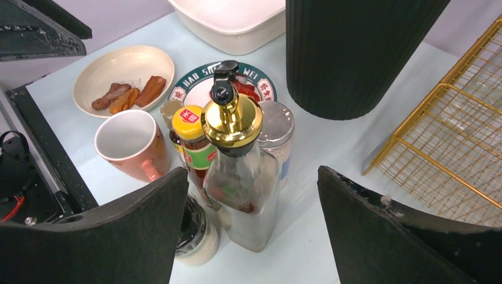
- the bottle near 241,181 left/right from fingers: left by 8 mm
- the cap near 187,125 side relative to gripper (left/right): left
- the silver-lidded jar near 276,135 ahead of fingertips along the approach axis: 92 mm
- required lateral move for the silver-lidded jar near 276,135: right
